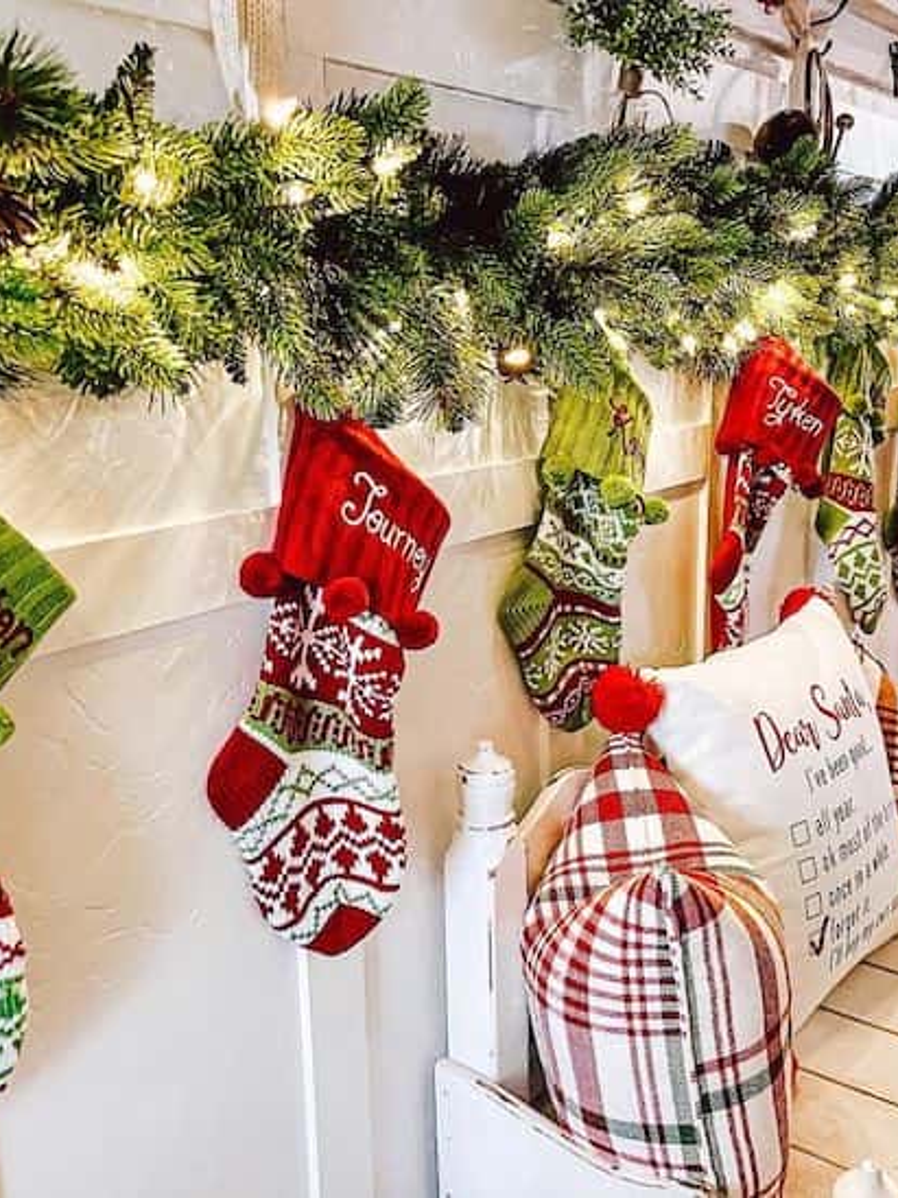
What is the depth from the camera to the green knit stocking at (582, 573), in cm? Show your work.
Edges: (631, 377), (544, 720)
Real size across the view ≈ 38.3 cm
Size in the image = √((631 − 544)² + (720 − 377)²) = 354 px
Focal length ≈ 1230 px
Depth = focal length × real size / size in the image = 1230 × 38.3 / 354 = 133.1 cm
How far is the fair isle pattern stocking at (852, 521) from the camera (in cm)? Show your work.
Edges: (846, 407), (865, 635)
Real size across the view ≈ 36.7 cm
Size in the image = √((865 − 846)² + (635 − 407)²) = 229 px
Depth = focal length × real size / size in the image = 1230 × 36.7 / 229 = 197.1 cm
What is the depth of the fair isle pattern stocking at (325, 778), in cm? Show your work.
Edges: (316, 602), (316, 952)
Real size across the view ≈ 29.5 cm
Size in the image = 952 − 602 = 350 px
Depth = focal length × real size / size in the image = 1230 × 29.5 / 350 = 103.7 cm
